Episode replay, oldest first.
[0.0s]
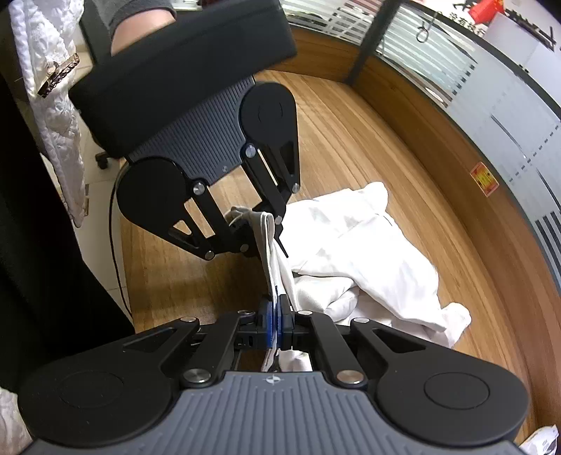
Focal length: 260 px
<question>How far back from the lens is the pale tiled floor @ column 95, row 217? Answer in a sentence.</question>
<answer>The pale tiled floor @ column 95, row 217 lies at roughly 1010 millimetres from the camera.</answer>
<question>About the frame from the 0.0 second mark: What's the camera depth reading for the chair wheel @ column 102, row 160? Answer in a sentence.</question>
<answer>Relative to the camera, the chair wheel @ column 102, row 160 sits at a depth of 1108 millimetres.</answer>
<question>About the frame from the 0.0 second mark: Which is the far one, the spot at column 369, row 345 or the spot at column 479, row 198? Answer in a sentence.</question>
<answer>Of the spot at column 369, row 345 and the spot at column 479, row 198, the one sitting further away is the spot at column 479, row 198.</answer>
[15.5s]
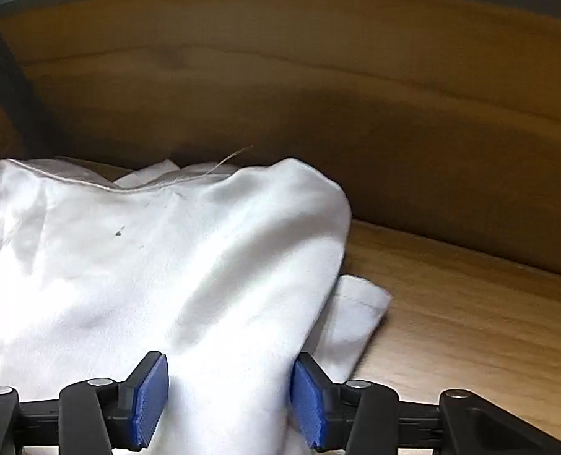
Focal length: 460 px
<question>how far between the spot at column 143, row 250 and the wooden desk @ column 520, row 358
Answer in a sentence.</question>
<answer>The Euclidean distance from the spot at column 143, row 250 to the wooden desk @ column 520, row 358 measures 174 millimetres.</answer>
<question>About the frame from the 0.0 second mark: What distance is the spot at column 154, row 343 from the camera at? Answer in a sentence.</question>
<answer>The z-distance from the camera to the spot at column 154, row 343 is 74 millimetres.</answer>
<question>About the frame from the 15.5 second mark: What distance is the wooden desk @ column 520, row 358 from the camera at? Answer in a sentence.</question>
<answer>The camera sees the wooden desk @ column 520, row 358 at a depth of 188 millimetres.</answer>
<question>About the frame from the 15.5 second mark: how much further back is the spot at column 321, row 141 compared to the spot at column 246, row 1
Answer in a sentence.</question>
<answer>With the spot at column 246, row 1 set to zero depth, the spot at column 321, row 141 sits at 47 millimetres.</answer>
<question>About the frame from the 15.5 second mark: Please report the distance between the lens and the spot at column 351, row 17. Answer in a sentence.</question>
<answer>In camera coordinates, the spot at column 351, row 17 has a depth of 162 millimetres.</answer>
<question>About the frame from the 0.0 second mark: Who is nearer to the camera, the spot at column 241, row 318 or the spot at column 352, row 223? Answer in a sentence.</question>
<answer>Between the spot at column 241, row 318 and the spot at column 352, row 223, the one that comes first in depth is the spot at column 241, row 318.</answer>
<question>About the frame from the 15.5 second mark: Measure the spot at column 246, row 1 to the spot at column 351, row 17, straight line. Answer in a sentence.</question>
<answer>The real-world distance between the spot at column 246, row 1 and the spot at column 351, row 17 is approximately 44 millimetres.</answer>
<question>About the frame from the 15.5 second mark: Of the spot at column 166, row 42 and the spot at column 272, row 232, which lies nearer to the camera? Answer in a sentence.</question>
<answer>Between the spot at column 166, row 42 and the spot at column 272, row 232, the lens is nearest to the spot at column 272, row 232.</answer>
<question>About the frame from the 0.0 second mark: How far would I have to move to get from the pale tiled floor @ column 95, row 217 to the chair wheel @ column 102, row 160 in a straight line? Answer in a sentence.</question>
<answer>The distance of the pale tiled floor @ column 95, row 217 from the chair wheel @ column 102, row 160 is about 340 millimetres.</answer>
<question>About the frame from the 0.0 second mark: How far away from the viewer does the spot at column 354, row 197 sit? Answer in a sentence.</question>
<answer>As far as I can tell, the spot at column 354, row 197 is 320 millimetres from the camera.</answer>
